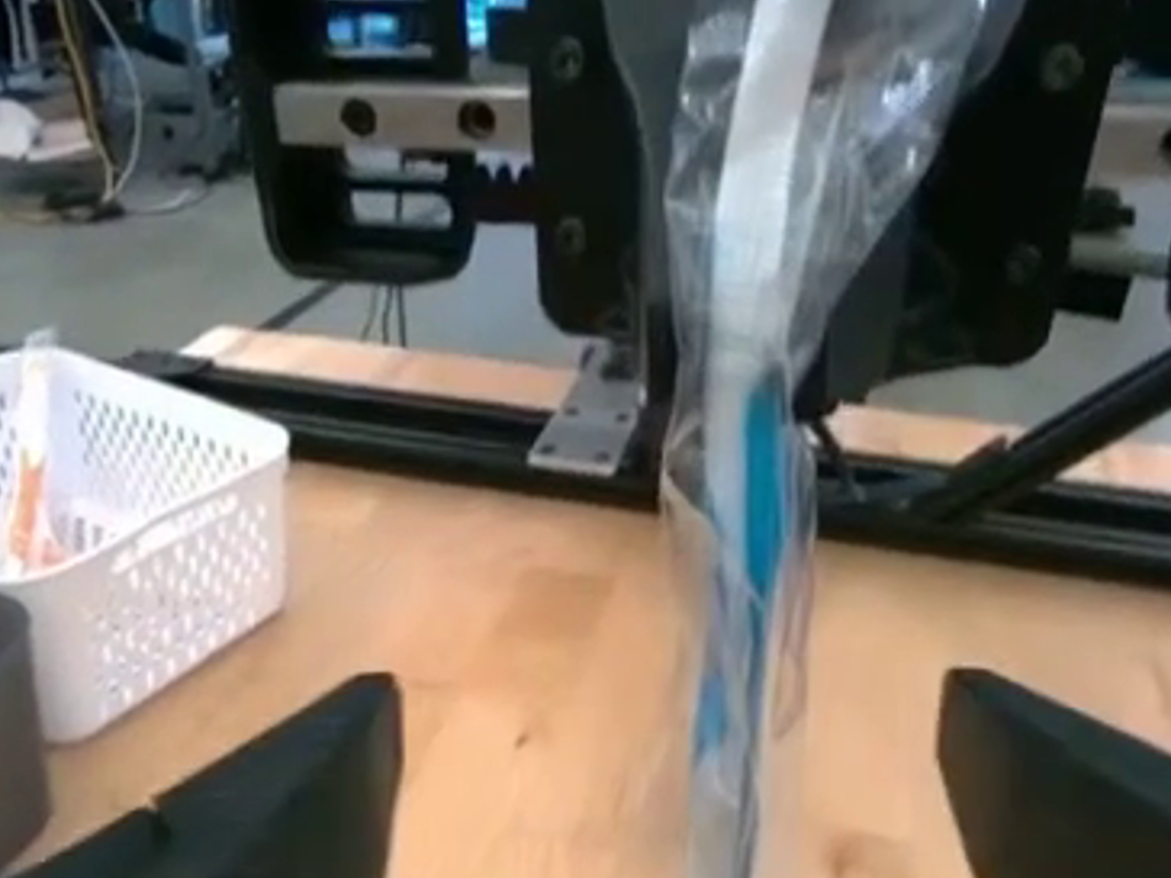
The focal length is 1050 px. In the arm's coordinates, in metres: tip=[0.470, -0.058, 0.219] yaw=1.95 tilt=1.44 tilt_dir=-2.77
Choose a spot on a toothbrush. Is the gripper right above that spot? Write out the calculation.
Toothbrush: at (757, 246)
Going straight down, the gripper lands at: (664, 706)
Offset right in the image ≈ 0.005 m
Offset up in the image ≈ 0.004 m
Image right, in the arm's axes = (cos(yaw), sin(yaw)) = (cos(1.95), sin(1.95)) = (-0.370, 0.929)
Image up, in the arm's axes = (-sin(yaw), cos(yaw)) = (-0.929, -0.370)
Move = offset right · image right + offset up · image up = 0.005 · (-0.370, 0.929) + 0.004 · (-0.929, -0.370) = (-0.006, 0.003) m
Goal = tip + move = (0.470, -0.058) + (-0.006, 0.003) = (0.464, -0.055) m
Distance to move = √((-0.006)² + 0.003²) = 0.007 m
Lined up (within 0.02 m)? 0.007 < 0.02, so yes
